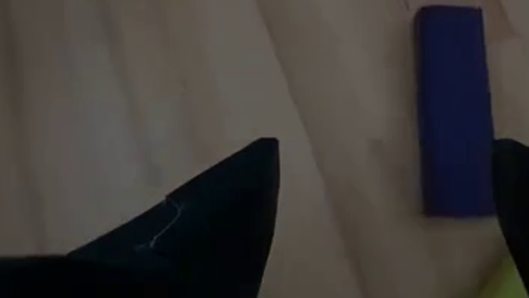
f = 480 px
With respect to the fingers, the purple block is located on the right.
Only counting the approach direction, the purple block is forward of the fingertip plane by 5.6 centimeters.
